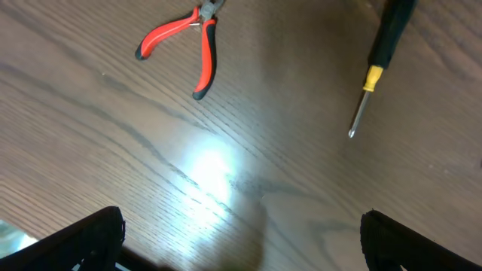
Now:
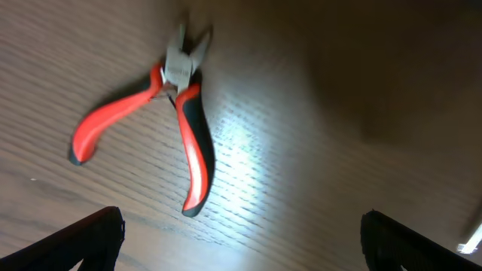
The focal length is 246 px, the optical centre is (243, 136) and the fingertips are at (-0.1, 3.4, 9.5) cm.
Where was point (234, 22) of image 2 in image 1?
out of view
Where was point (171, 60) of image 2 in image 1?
[204, 5]
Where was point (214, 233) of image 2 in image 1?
[207, 121]
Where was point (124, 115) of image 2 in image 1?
[175, 31]
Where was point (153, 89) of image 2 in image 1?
[193, 17]
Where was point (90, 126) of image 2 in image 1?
[154, 35]
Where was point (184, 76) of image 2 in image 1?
[209, 13]
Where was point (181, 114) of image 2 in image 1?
[205, 32]
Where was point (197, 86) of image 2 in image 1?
[214, 21]
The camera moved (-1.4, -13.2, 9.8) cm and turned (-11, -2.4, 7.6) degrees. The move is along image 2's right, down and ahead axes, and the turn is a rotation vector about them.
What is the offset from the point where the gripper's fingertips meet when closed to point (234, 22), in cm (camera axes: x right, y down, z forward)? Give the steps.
Match in image 1: out of view, so can't triangulate
Estimated depth ≈ 11.5 cm
Right of the camera = (x - centre x) * depth / focal length = (234 - 243) * 11.5 / 246 = -0.4 cm
Down from the camera = (y - centre y) * depth / focal length = (22 - 136) * 11.5 / 246 = -5.3 cm
From the fingertips = (right, down, depth) - fingertips = (-0.4, -5.3, 11.5) - (-0.1, 3.4, 9.5) = (-0.3, -8.7, 2.0) cm
Between the fingers? no
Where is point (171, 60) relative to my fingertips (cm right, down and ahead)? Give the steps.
Match in image 1: (204, 5)
Lens distortion: small
With the camera's turn undone = (204, 5) rotated by (11, 2.4, -7.6) degrees = (188, -55)
Disparity in y = -55 - 60 = -115 px
Pixels from centre = -55 - 136 = -191 px
Depth = (focal length * move down - pixels from centre * move ahead) / disparity = (246 * (-13.2) - (-191) * 9.8) / (-115) = (-3247.2 - (-1871.8)) / (-115) = -1375.4 / (-115) = 12.0 cm
Right of the camera = (x - centre x) * depth / focal length = (171 - 243) * 12.0 / 246 = -3.5 cm
Down from the camera = (y - centre y) * depth / focal length = (60 - 136) * 12.0 / 246 = -3.7 cm
From the fingertips = (right, down, depth) - fingertips = (-3.5, -3.7, 12.0) - (-0.1, 3.4, 9.5) = (-3.4, -7.1, 2.5) cm
Between the fingers? no
